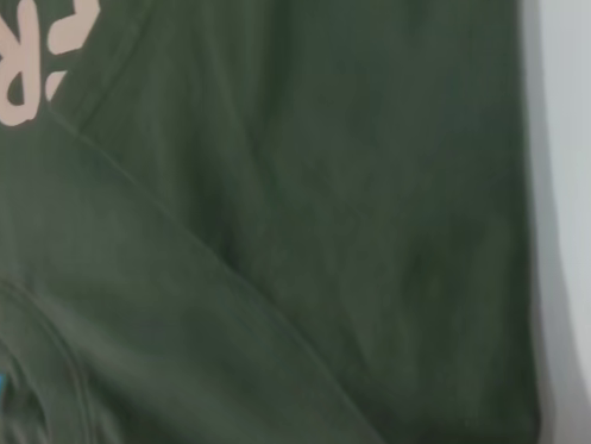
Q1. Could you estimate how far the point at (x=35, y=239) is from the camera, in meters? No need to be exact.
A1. about 0.30 meters

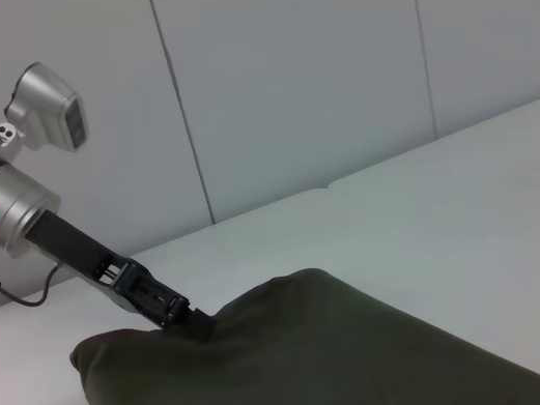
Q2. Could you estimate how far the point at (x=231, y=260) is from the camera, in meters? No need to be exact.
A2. about 0.70 meters

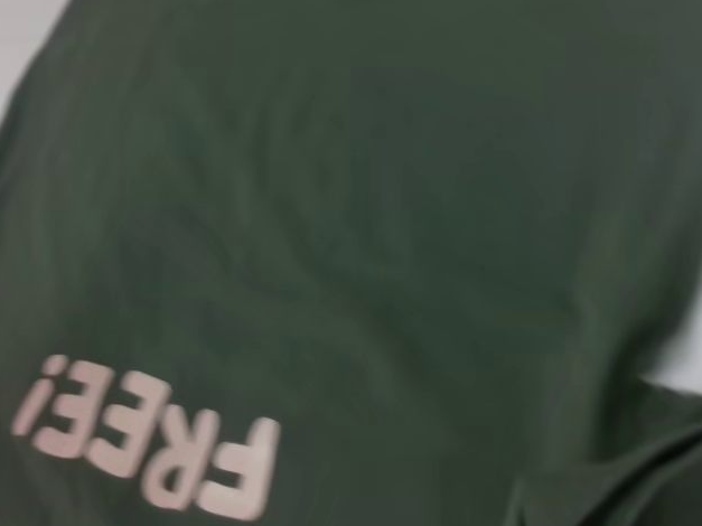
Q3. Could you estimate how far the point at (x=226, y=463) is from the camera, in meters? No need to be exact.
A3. about 0.33 meters

